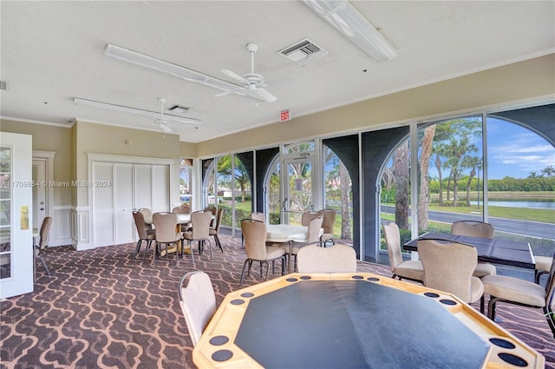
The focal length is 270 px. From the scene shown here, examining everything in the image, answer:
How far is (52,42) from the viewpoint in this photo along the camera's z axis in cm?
317

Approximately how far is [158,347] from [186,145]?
797 cm

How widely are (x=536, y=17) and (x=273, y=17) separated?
2714mm

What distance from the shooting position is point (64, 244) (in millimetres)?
7016

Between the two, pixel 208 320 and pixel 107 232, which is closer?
pixel 208 320

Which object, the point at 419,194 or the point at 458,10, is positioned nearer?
the point at 458,10

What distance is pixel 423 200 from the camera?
458 cm

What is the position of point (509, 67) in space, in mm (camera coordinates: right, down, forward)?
(3174, -1602, 3717)

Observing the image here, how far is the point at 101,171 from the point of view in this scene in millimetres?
6891

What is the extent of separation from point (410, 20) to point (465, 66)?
1683mm

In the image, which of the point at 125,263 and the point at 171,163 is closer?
the point at 125,263

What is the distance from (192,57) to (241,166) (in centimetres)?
475

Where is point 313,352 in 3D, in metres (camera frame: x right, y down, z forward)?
(0.15, 0.70, 1.13)

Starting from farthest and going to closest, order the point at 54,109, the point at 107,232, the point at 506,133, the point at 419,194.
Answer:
the point at 107,232 → the point at 54,109 → the point at 419,194 → the point at 506,133

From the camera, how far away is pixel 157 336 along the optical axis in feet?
8.83

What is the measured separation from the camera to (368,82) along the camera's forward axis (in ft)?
14.7

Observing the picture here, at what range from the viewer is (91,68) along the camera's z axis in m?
3.83

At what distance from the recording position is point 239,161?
26.9ft

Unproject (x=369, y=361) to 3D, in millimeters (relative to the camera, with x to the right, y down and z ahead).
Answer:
(359, 687, 1055)

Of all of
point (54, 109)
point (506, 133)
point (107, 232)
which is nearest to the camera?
point (506, 133)

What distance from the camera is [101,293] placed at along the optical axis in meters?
3.80

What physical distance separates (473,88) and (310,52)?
255 centimetres

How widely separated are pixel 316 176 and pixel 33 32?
4890 millimetres
